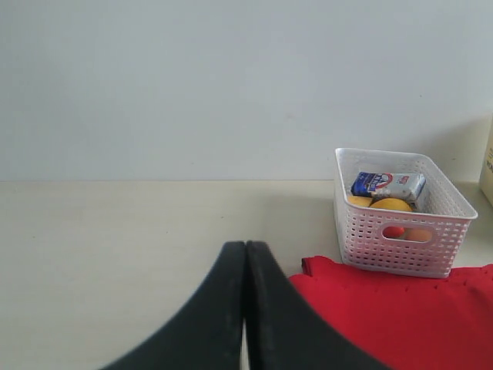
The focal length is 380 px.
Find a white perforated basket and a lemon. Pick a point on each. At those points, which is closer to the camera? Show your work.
White perforated basket: pixel (442, 219), depth ≈ 41.9 cm
Lemon: pixel (387, 203), depth ≈ 48.5 cm
Depths: 41.9 < 48.5
Answer: white perforated basket
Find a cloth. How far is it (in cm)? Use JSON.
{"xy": [414, 323], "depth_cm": 38.9}
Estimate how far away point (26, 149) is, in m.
0.66
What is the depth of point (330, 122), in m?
0.68
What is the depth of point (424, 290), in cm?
43.6
